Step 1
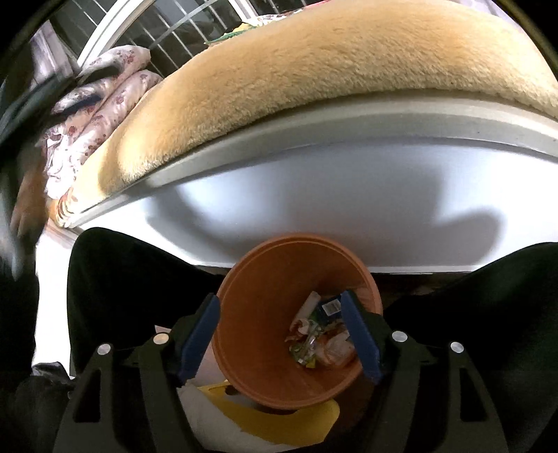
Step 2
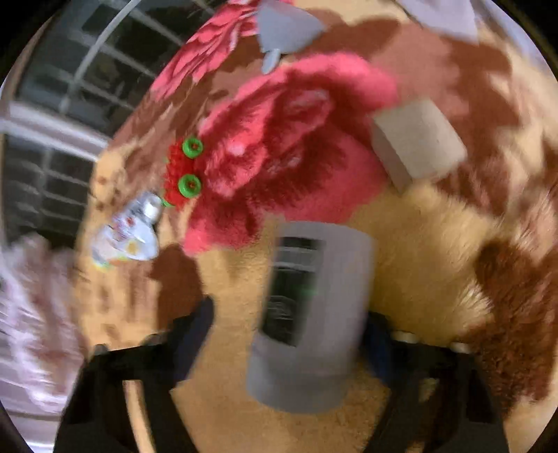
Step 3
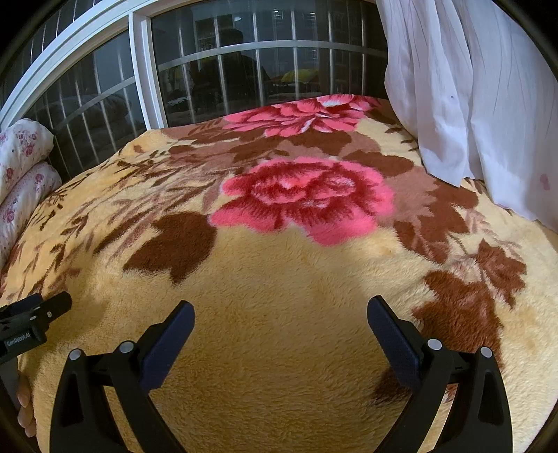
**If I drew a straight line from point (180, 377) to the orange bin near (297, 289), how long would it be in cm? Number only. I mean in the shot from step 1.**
40.2

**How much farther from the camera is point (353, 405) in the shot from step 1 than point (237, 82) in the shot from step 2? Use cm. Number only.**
20.4

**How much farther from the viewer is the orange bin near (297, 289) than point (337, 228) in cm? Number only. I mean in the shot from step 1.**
16.2

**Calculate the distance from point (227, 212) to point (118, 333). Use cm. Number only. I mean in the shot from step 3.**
15.8

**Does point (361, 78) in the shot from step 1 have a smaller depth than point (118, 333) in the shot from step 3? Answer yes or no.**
yes

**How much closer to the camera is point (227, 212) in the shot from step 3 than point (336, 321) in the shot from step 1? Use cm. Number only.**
20.3

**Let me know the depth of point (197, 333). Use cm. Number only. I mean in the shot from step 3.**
12.9

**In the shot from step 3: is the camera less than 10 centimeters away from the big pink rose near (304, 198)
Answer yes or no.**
no

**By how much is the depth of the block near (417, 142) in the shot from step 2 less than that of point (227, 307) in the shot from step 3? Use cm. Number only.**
7.5

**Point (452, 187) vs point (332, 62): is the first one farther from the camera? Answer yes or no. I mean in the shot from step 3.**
no

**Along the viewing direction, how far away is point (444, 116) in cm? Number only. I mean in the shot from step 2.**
8.4

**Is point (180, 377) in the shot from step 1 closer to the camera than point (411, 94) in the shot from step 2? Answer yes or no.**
yes

